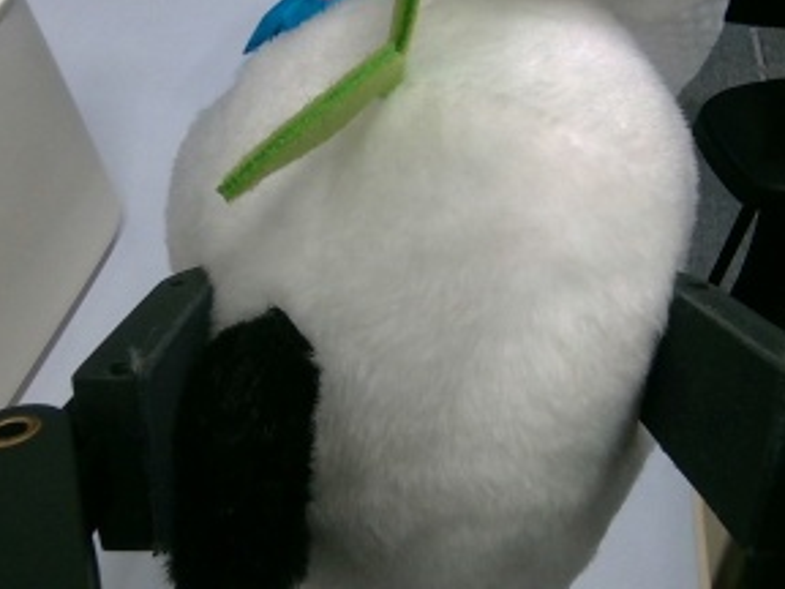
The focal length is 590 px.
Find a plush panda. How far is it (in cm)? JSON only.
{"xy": [442, 268], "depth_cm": 7.3}
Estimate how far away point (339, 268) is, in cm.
7.7
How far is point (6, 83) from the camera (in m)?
0.22
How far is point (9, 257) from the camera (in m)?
0.25
